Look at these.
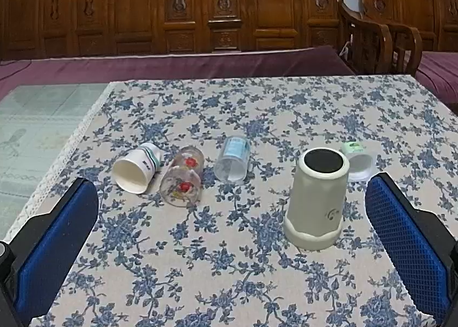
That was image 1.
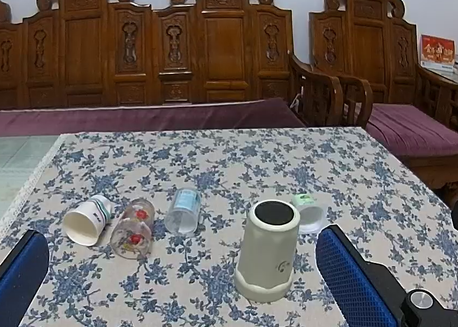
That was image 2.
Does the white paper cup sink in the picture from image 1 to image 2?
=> Yes.
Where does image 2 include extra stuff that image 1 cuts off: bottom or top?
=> Top.
